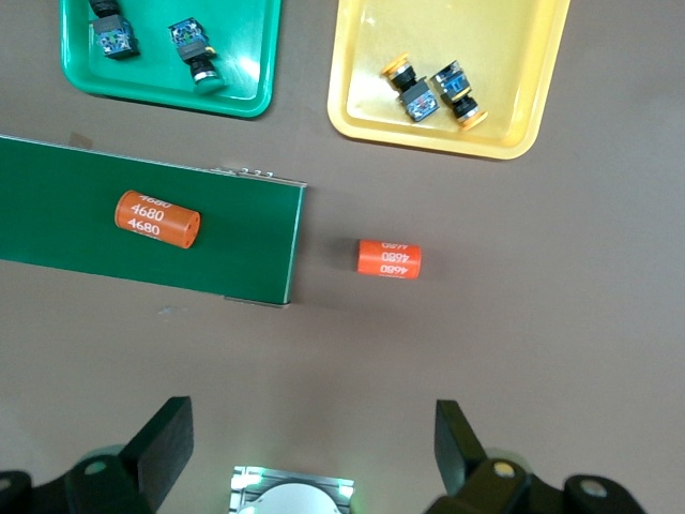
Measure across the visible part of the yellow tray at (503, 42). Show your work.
Actual size: about 26.4 cm
Edges: (333, 56), (550, 81)
Size in pixels = sqrt((550 - 333)^2 + (81 - 56)^2) = 218 px
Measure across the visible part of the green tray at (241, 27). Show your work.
Actual size: about 25.7 cm
Edges: (62, 58), (275, 58)
Size in pixels = 275 - 62 = 213 px
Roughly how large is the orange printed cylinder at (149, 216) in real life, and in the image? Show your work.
Actual size: about 9.6 cm
Edges: (116, 206), (197, 232)
Size in pixels = sqrt((197 - 116)^2 + (232 - 206)^2) = 85 px
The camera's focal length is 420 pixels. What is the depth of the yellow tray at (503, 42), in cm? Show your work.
Depth = focal length * actual size / size in pixels = 420 * 26.4 / 218 = 50.9 cm
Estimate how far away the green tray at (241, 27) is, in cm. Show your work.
Depth = focal length * actual size / size in pixels = 420 * 25.7 / 213 = 50.7 cm
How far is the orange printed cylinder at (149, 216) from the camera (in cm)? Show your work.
Depth = focal length * actual size / size in pixels = 420 * 9.6 / 85 = 47.4 cm
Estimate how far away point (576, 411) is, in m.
0.653
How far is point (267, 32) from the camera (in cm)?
49.9
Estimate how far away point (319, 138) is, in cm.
54.3
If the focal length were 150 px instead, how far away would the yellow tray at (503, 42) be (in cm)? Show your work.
Depth = focal length * actual size / size in pixels = 150 * 26.4 / 218 = 18.2 cm
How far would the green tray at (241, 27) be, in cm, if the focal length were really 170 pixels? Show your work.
Depth = focal length * actual size / size in pixels = 170 * 25.7 / 213 = 20.5 cm
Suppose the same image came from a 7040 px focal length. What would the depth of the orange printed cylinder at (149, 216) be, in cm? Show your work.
Depth = focal length * actual size / size in pixels = 7040 * 9.6 / 85 = 795.1 cm
